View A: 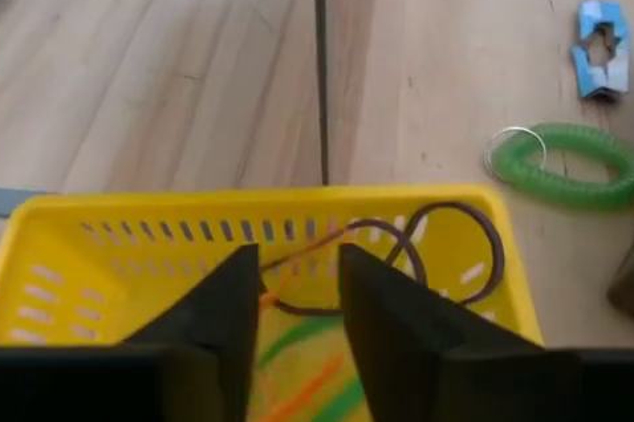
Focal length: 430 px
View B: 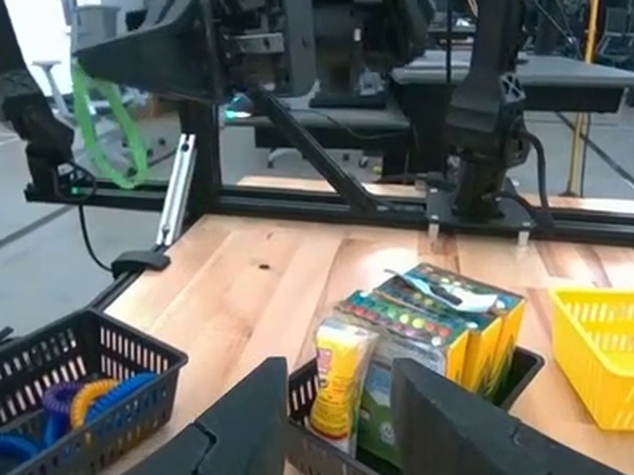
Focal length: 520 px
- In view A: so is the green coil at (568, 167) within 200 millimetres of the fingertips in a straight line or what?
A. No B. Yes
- B. Yes
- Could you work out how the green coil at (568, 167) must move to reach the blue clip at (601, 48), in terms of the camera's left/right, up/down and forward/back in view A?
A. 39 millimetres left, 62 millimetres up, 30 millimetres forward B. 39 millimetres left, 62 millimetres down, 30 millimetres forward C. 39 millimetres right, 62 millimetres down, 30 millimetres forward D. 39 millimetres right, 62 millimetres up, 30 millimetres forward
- D. 39 millimetres right, 62 millimetres up, 30 millimetres forward
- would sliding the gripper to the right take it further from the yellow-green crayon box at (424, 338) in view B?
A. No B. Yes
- A. No
